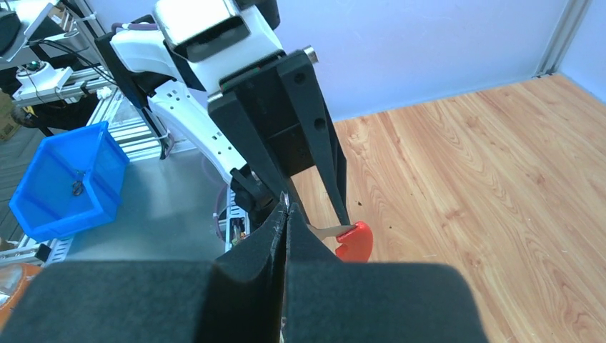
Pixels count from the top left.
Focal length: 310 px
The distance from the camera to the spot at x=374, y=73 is 76.1 centimetres.
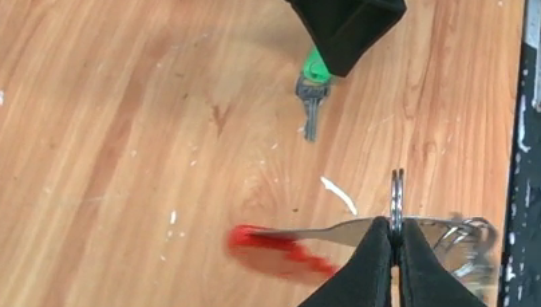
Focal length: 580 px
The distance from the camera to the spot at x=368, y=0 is 31.8 centimetres.
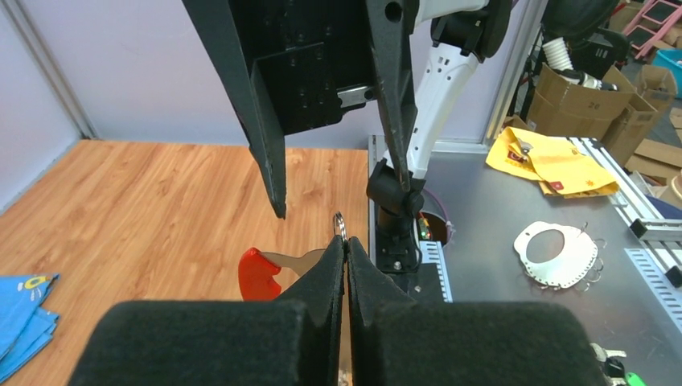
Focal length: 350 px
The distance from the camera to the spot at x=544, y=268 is 58.7 centimetres.
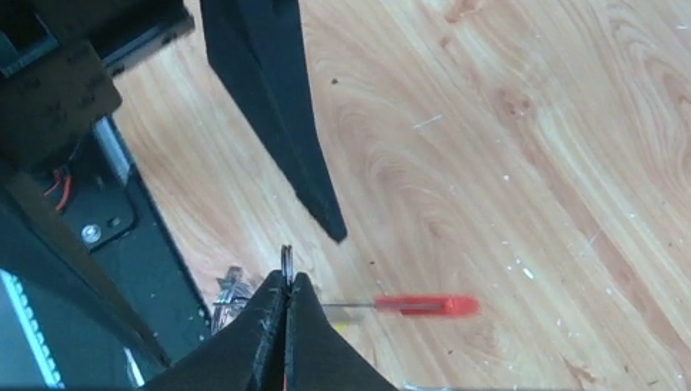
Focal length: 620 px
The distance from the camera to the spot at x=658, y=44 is 46.7 centimetres.
